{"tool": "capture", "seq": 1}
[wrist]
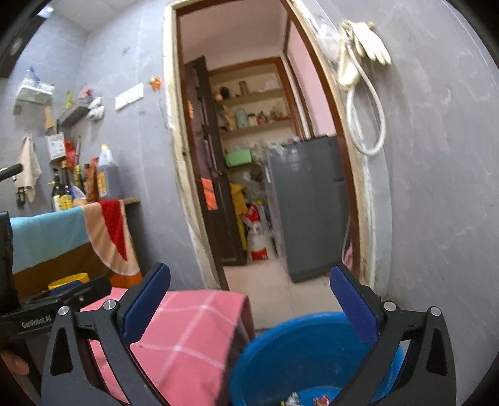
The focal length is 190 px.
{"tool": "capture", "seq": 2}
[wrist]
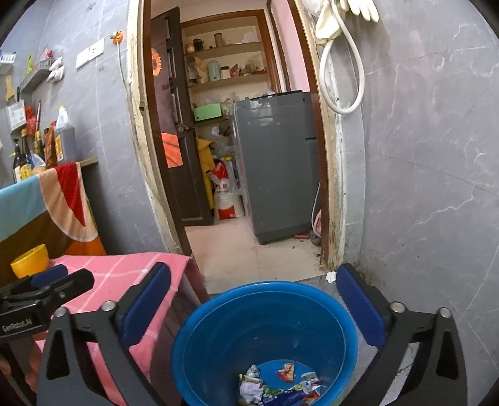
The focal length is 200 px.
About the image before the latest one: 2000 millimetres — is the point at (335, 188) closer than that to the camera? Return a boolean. True
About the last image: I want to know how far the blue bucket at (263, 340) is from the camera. ~376 millimetres
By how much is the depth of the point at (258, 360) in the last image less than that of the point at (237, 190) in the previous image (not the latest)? 1265 millimetres
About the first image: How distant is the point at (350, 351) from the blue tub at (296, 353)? ~118 millimetres
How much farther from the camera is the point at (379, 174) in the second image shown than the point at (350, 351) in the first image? 327 millimetres
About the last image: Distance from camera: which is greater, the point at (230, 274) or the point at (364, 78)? The point at (230, 274)
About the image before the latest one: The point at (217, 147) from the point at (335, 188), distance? ~985 millimetres
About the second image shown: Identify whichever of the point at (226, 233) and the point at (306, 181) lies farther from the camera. The point at (226, 233)
